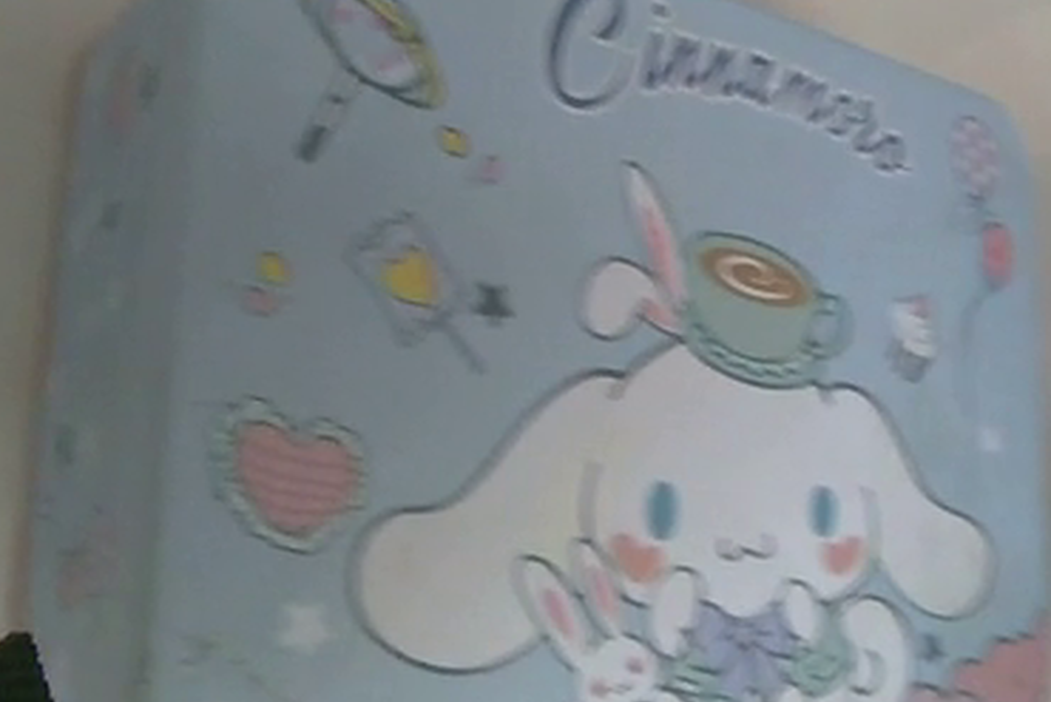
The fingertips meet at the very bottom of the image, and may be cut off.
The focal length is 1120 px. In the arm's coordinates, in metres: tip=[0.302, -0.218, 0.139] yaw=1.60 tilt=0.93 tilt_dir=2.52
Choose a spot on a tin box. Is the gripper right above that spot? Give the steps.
Tin box: pixel (549, 419)
Going straight down, the gripper lands at: (345, 639)
Gap right in the image ≈ 0.028 m
Gap up in the image ≈ 0.027 m
Image right, in the arm's axes = (cos(yaw), sin(yaw)) = (cos(1.60), sin(1.60)) = (-0.029, 1.000)
Image up, in the arm's axes = (-sin(yaw), cos(yaw)) = (-1.000, -0.029)
Move = gap right × image right + gap up × image up = 0.028 × (-0.029, 1.000) + 0.027 × (-1.000, -0.029) = (-0.028, 0.027) m
Goal = tip + move = (0.302, -0.218) + (-0.028, 0.027) = (0.274, -0.191) m
Distance to move = √((-0.028)² + 0.027²) = 0.039 m
Lined up (within 0.02 m)? 0.039 ≥ 0.02, so no
